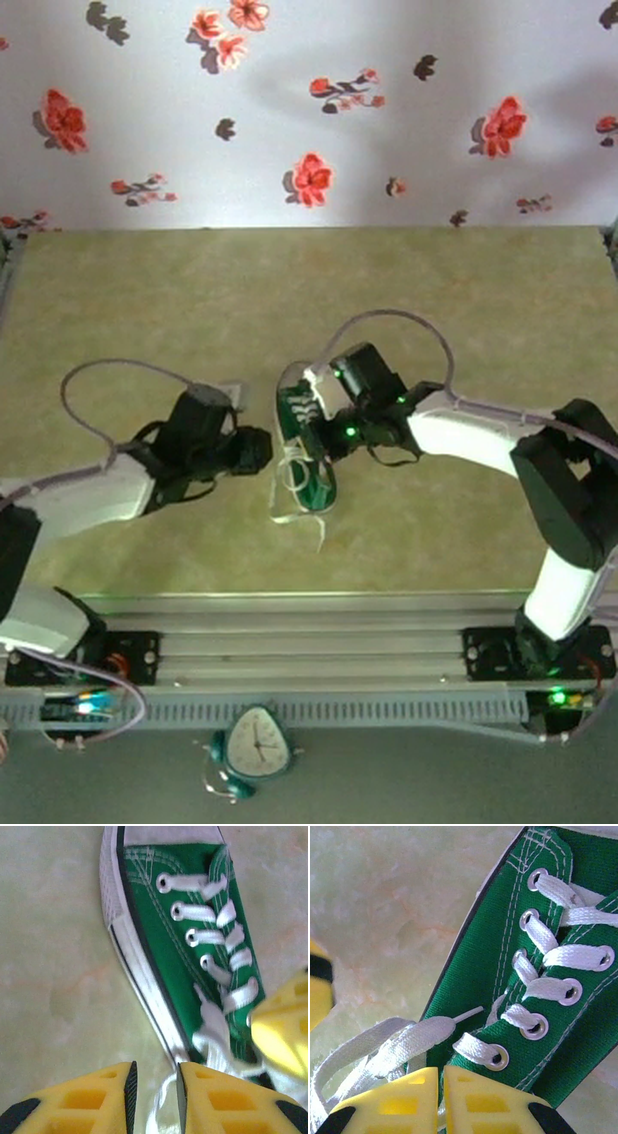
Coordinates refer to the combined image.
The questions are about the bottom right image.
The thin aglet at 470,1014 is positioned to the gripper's right.
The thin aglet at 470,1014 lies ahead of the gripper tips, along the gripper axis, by 1.1 inches.
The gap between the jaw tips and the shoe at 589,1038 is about 2.2 inches.
